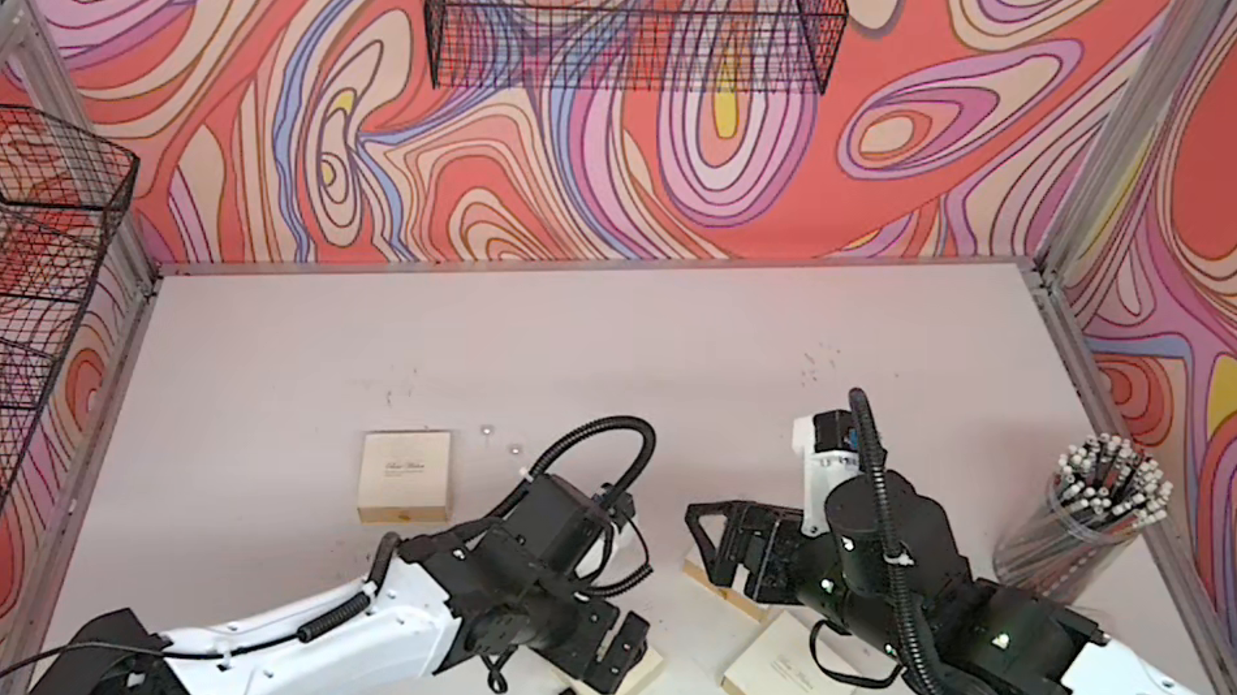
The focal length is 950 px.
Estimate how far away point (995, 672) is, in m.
0.547
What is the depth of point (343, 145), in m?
1.122
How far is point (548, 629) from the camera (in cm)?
71.8
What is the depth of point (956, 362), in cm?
113.7
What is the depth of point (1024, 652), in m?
0.550
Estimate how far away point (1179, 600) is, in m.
0.956
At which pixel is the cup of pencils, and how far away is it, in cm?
(1097, 496), 80.6 cm
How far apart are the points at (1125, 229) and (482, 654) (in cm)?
94.1
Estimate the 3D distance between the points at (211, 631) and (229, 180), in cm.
77.9
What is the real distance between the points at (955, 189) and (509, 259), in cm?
56.7
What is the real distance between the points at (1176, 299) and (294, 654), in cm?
98.6
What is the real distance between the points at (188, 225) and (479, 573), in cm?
77.7
